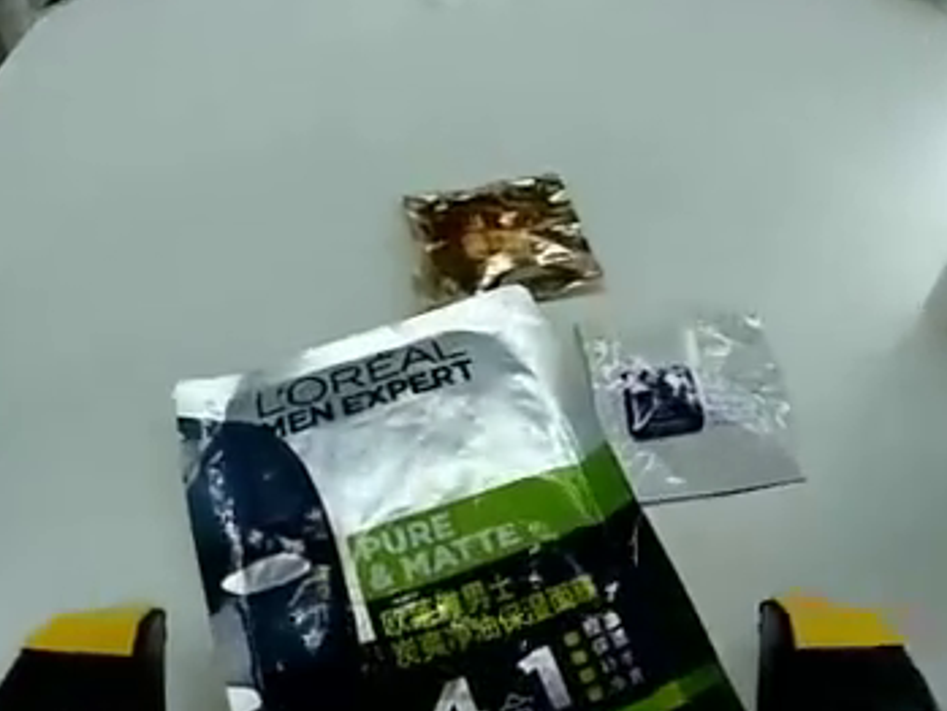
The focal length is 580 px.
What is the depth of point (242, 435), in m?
0.161
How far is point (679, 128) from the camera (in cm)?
25.2
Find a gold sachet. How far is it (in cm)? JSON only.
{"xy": [503, 234], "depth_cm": 20.7}
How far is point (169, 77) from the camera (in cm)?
33.5
